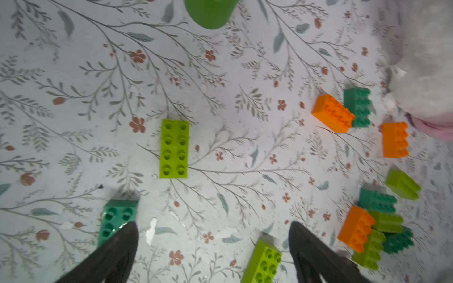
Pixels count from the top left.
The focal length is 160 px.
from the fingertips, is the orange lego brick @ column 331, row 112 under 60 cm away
Yes

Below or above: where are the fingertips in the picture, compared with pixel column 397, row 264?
The fingertips appear above pixel column 397, row 264 in the picture.

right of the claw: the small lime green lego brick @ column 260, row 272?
Yes

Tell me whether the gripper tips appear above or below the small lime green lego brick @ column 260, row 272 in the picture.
In the picture, the gripper tips are above the small lime green lego brick @ column 260, row 272.

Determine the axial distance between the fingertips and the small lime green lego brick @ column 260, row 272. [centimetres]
5.5 cm ahead.

